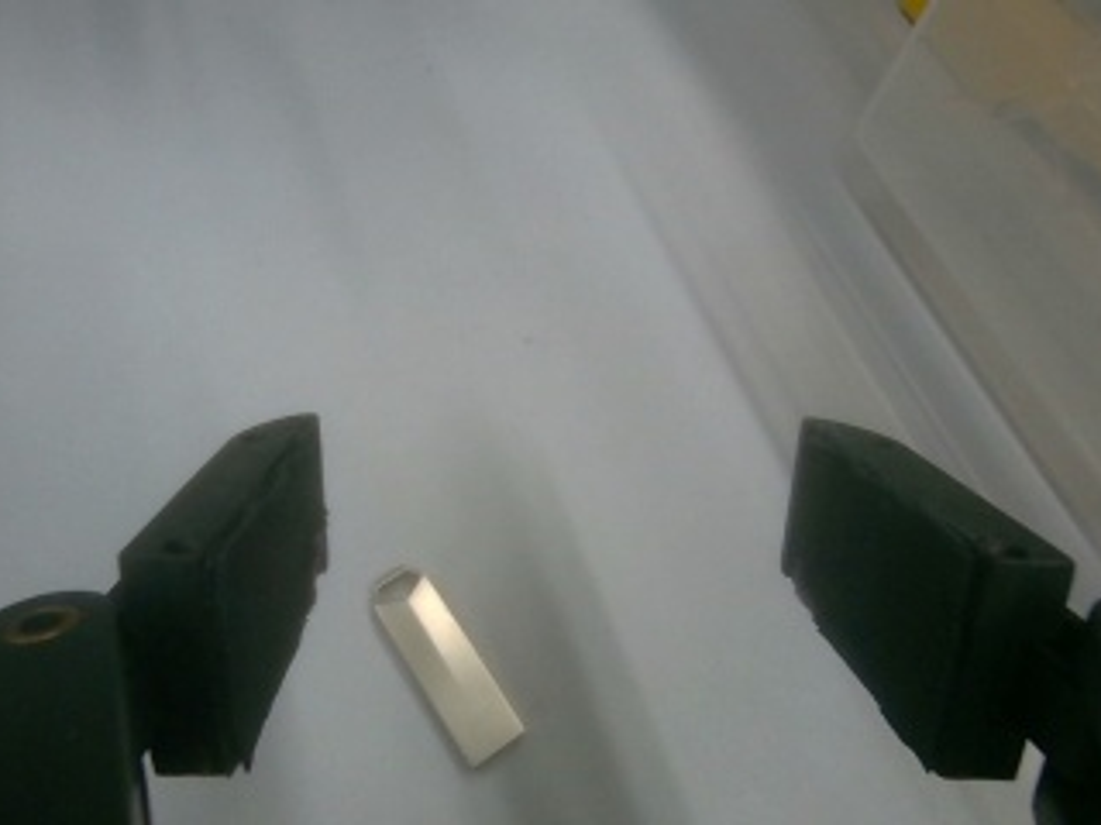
**Roughly how long would you say the small silver USB stick is, in cm?**
4 centimetres

**Nearer to camera: the small silver USB stick, or the pulled-out drawer?**
the small silver USB stick

**How far does the pulled-out drawer at x=1033, y=259 sit from the small silver USB stick at x=445, y=665, in cm?**
19 centimetres

